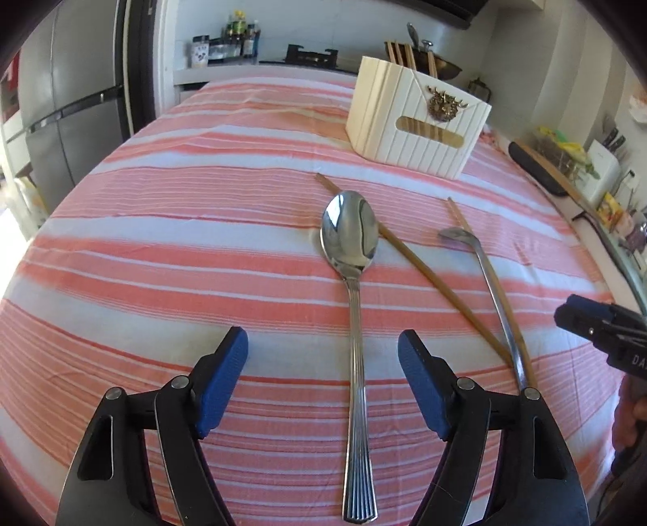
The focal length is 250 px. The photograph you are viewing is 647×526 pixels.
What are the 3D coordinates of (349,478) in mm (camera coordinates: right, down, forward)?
(13, 94, 82)

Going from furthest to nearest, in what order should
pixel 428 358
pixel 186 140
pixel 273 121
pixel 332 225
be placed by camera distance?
1. pixel 273 121
2. pixel 186 140
3. pixel 332 225
4. pixel 428 358

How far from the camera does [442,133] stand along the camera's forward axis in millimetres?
246

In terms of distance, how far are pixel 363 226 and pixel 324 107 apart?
14.51 inches

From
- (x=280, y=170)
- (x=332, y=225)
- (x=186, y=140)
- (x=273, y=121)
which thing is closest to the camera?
(x=332, y=225)

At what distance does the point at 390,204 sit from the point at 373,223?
6.4 cm

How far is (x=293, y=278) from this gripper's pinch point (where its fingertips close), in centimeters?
3.9

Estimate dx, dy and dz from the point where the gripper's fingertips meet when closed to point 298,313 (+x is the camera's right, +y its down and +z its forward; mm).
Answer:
(-12, -10, 6)

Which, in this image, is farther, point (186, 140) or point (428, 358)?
point (186, 140)

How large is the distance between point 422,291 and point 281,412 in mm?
118

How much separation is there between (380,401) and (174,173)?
0.256 meters

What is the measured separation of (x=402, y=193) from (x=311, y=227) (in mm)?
118

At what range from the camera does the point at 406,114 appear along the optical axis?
0.231 m

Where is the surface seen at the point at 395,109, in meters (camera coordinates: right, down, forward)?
(0.082, -0.176, 0.228)

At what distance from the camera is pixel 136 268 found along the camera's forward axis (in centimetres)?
13.3

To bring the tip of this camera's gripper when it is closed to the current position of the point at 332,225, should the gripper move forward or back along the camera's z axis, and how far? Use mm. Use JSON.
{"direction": "forward", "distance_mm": 38}

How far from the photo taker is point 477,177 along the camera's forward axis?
1.113ft

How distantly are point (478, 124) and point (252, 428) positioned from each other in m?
0.367

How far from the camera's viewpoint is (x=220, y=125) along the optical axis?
0.290m

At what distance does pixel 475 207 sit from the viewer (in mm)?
262

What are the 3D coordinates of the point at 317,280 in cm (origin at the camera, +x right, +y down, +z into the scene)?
(-0.3, 0.8, 15.3)

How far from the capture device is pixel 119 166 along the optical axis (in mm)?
209

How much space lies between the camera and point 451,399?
6.5 cm

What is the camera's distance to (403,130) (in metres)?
0.248

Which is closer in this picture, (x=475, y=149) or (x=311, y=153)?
(x=311, y=153)

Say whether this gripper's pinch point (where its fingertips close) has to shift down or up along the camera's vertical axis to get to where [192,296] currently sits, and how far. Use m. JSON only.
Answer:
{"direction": "up", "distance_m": 0.018}

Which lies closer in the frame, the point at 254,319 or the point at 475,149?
the point at 254,319
